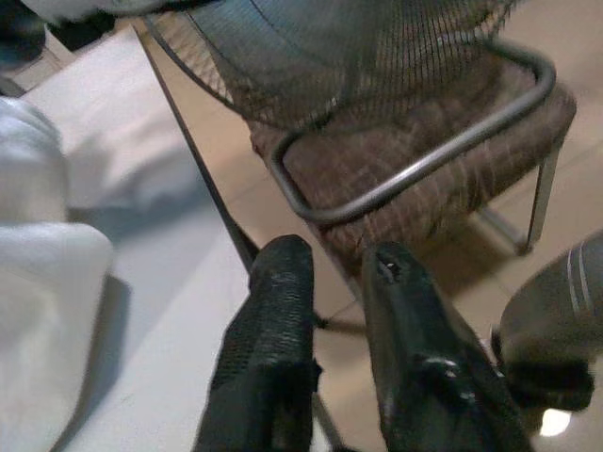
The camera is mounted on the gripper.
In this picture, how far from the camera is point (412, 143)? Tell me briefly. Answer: Seen from the camera, point (412, 143) lies at a depth of 57.1 cm.
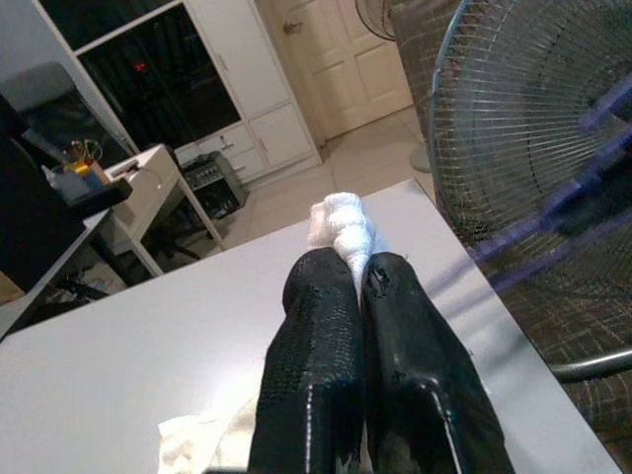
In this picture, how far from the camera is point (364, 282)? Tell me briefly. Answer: Seen from the camera, point (364, 282) lies at a depth of 8.1 cm.
